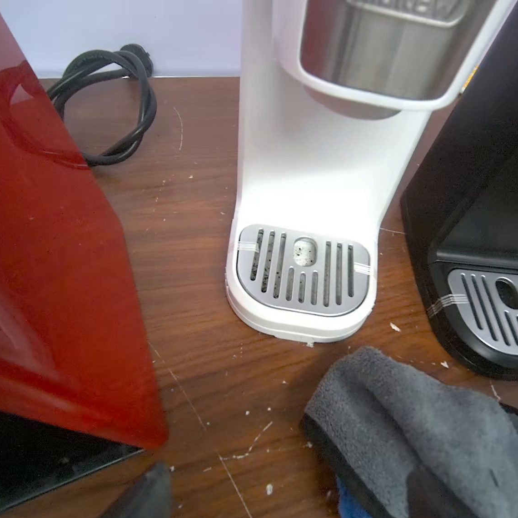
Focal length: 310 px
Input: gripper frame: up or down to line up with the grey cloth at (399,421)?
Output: Down
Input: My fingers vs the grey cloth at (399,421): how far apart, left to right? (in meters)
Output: Right by 0.055m
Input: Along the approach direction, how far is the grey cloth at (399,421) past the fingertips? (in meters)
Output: ~0.041m
